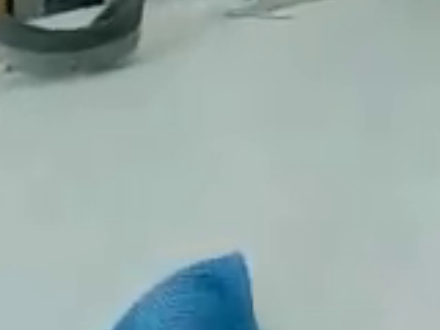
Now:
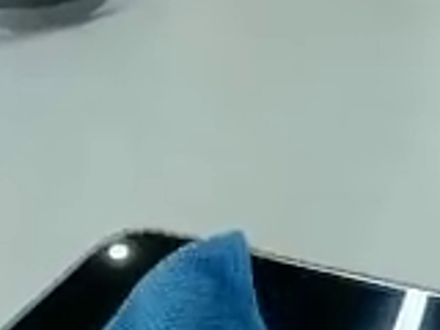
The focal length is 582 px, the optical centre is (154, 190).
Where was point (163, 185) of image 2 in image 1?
hidden
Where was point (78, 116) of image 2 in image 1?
[88, 186]
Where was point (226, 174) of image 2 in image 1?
[259, 280]
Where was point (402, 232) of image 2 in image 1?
out of view
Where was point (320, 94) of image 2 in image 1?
[372, 176]
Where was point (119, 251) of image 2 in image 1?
out of view
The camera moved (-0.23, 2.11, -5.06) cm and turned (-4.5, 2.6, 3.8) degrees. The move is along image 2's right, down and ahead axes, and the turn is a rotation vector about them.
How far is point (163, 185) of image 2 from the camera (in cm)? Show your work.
Match in image 1: hidden, so can't triangulate
Depth ≈ 25.9 cm
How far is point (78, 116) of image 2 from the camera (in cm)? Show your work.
Match in image 1: (88, 186)
Lens distortion: small
Without the rotation = (88, 186) rotated by (4.5, -2.6, -3.8) degrees = (59, 145)
Disparity in y = 145 − 116 = 29 px
Pixels from centre = 145 − 190 = -45 px
Depth = (focal length × move down − pixels from centre × move ahead) / disparity = (582 × 2.11 − (-45) × (-5.06)) / 29 = (1228.02 − 227.7) / 29 = 1000.32 / 29 = 34.5 cm
